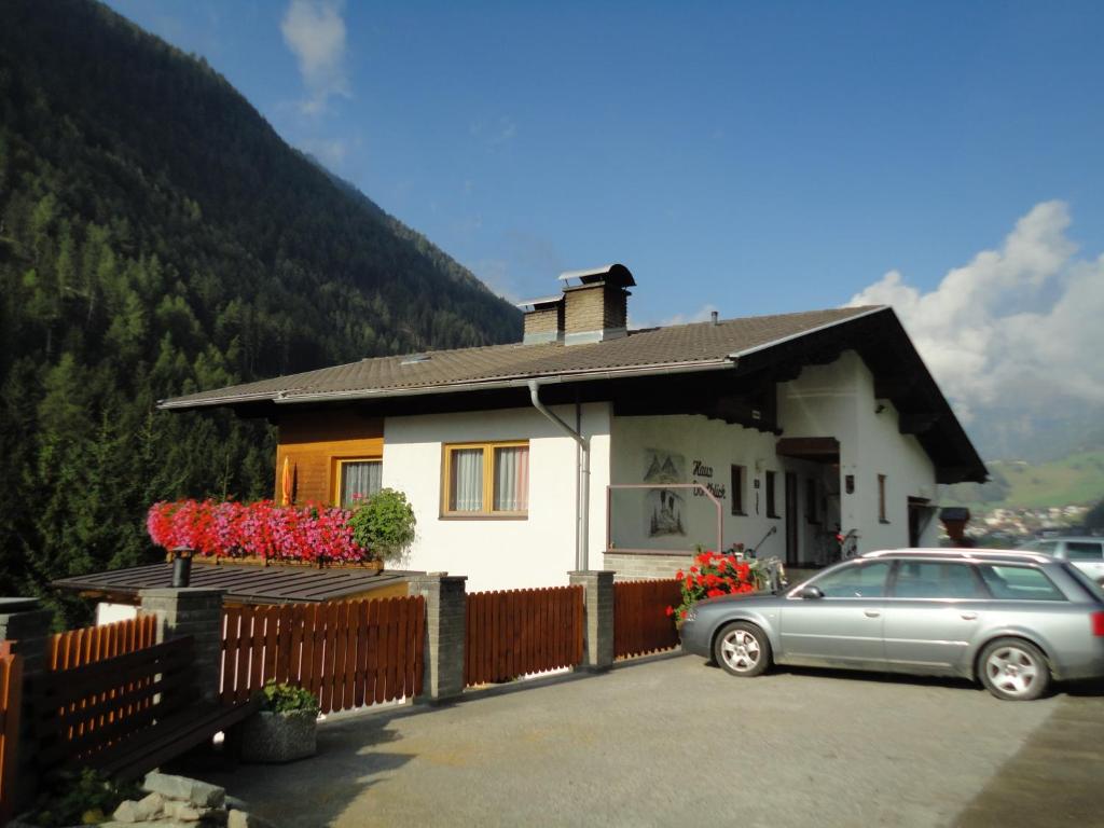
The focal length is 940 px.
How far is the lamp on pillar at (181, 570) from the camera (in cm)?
804.7
